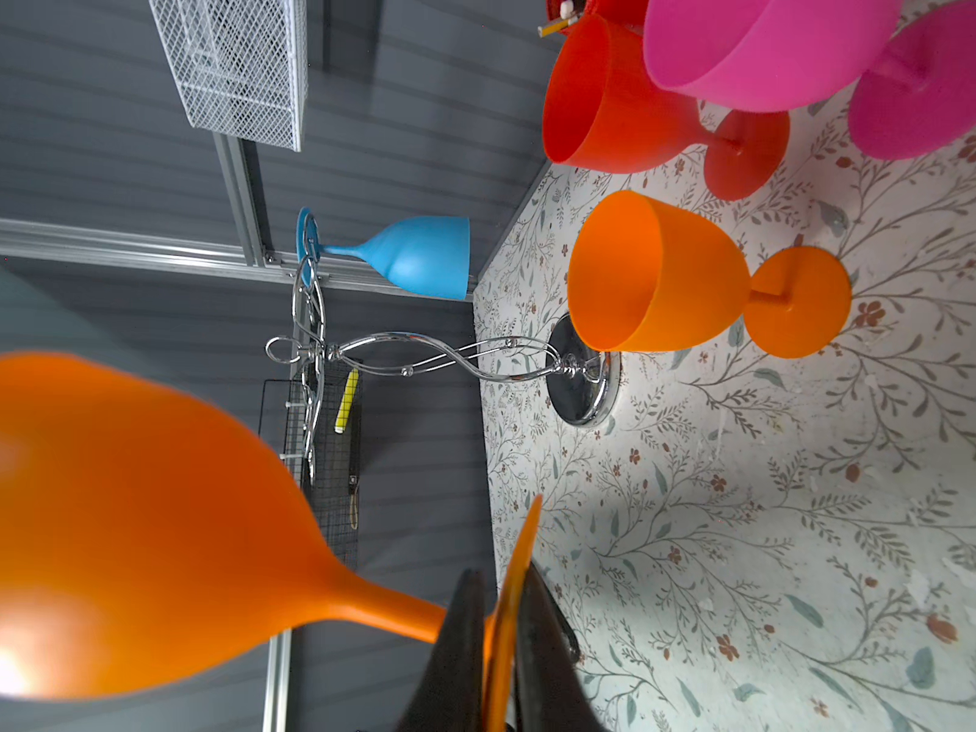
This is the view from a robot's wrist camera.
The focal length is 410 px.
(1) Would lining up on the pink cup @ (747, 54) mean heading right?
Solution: Yes.
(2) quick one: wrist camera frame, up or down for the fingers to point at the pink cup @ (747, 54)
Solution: Up.
